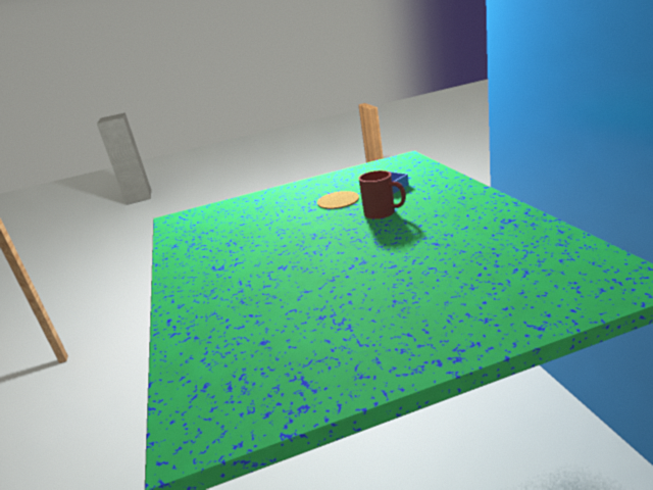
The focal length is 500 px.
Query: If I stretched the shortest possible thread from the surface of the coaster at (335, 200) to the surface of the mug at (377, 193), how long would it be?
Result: around 5.7 centimetres
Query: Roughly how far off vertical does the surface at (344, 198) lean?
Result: around 90°
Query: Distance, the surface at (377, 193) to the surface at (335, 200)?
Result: around 17.7 centimetres
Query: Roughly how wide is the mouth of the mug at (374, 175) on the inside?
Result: around 6.4 centimetres
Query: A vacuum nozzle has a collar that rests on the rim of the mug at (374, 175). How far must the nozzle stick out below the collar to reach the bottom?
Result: around 8.2 centimetres
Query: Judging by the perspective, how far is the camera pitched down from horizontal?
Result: around 26°
